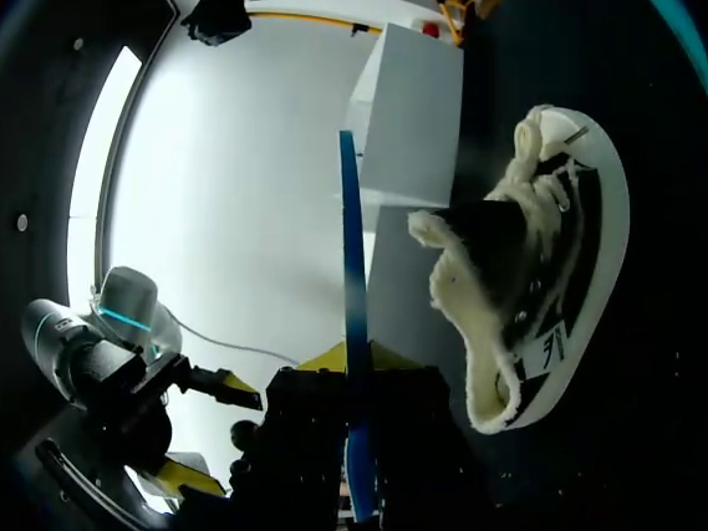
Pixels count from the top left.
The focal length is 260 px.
Q: I need the actual distance from the surface at (x=275, y=311) to the surface at (x=276, y=228), not the on-screen one.
Options: 1.7 feet | 1.2 feet
A: 1.7 feet
Q: If I'm looking through this camera, how far away is the surface at (x=200, y=98)?
Options: 2.3 feet | 4.2 feet
A: 4.2 feet
Q: The surface at (x=558, y=116) and the surface at (x=275, y=311): which of them is farther from the lens?
Options: the surface at (x=558, y=116) | the surface at (x=275, y=311)
A: the surface at (x=275, y=311)
Q: Give me the depth of the surface at (x=266, y=120).
Options: 1.9 feet | 1.2 feet | 3.0 feet | 4.6 feet
A: 4.6 feet
Q: Range to the surface at (x=169, y=110)?
Options: 1.8 feet | 2.7 feet | 4.0 feet
A: 4.0 feet
Q: How far does the surface at (x=276, y=228) lie from the point of view of this shot?
Options: 5.0 feet | 1.0 feet | 11.0 feet | 2.3 feet
A: 5.0 feet
Q: Q: distance between the surface at (x=169, y=110) and the surface at (x=558, y=116)?
Options: 6.7 feet | 1.5 feet | 4.1 feet | 2.5 feet
A: 6.7 feet
Q: From this vantage point, how far off is the surface at (x=223, y=148)?
Options: 6.8 feet | 10.2 feet | 3.0 feet | 4.5 feet
A: 4.5 feet
